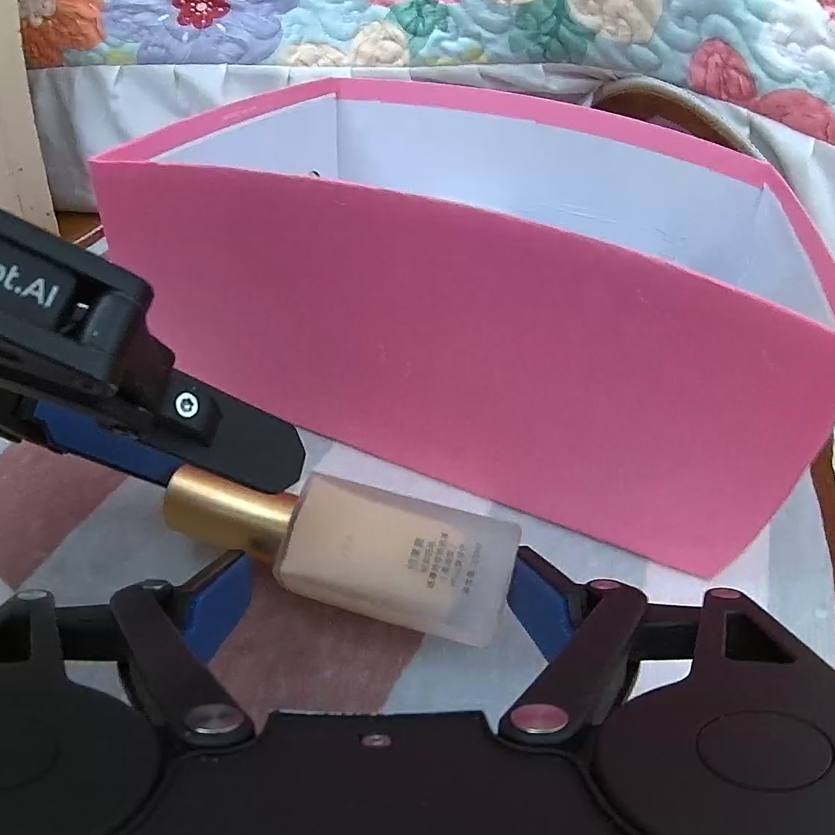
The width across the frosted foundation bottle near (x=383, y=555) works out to 30 millimetres.
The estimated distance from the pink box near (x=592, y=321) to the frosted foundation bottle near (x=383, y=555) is 82 millimetres.
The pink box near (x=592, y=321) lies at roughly 137 millimetres from the camera.
